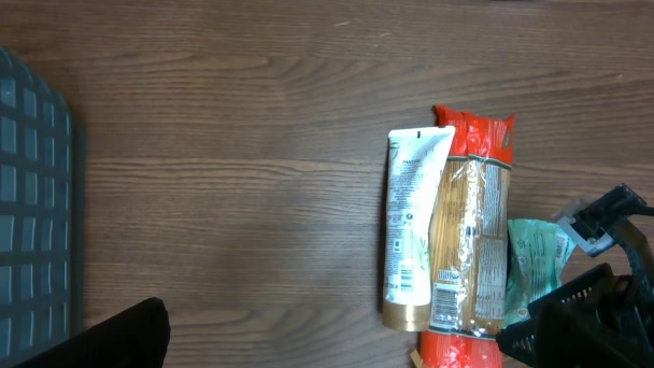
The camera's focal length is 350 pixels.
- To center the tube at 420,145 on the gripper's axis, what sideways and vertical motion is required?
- Go 3.1 in to the right and 1.8 in down.
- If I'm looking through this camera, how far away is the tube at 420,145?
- Estimated at 14.7 in.
